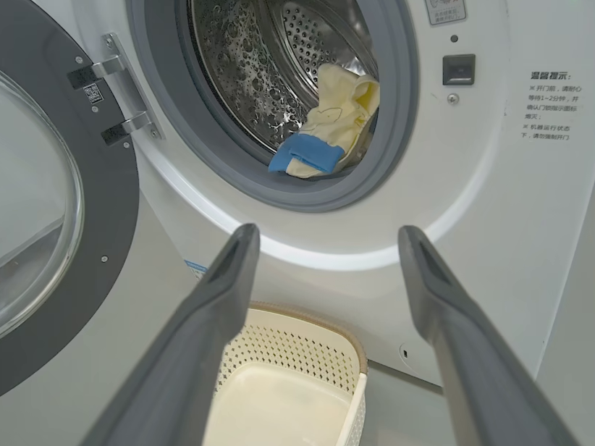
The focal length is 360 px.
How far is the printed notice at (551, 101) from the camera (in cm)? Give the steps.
Actual size: about 4.3 cm
Opposite edges: (549, 141), (553, 71)
Size in pixels = sqrt((553 - 549)^2 + (141 - 71)^2) = 70 px
Depth = focal length * actual size / size in pixels = 360 * 4.3 / 70 = 22.1 cm
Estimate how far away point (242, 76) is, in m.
0.612
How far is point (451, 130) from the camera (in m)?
0.266
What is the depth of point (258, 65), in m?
0.645
